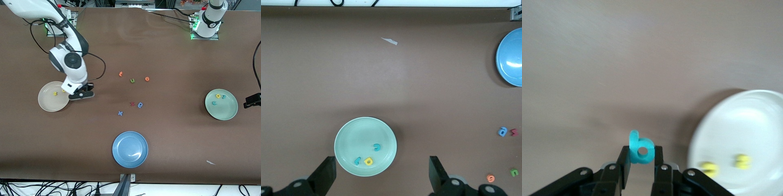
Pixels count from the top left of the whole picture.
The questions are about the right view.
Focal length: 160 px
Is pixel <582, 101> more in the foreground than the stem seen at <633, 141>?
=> No.
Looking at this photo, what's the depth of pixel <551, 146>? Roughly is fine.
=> 21 cm.
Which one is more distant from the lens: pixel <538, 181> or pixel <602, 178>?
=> Pixel <538, 181>.
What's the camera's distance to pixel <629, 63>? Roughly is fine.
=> 22 cm.
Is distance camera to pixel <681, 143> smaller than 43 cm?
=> Yes.
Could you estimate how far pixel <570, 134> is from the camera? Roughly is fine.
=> 22 cm.
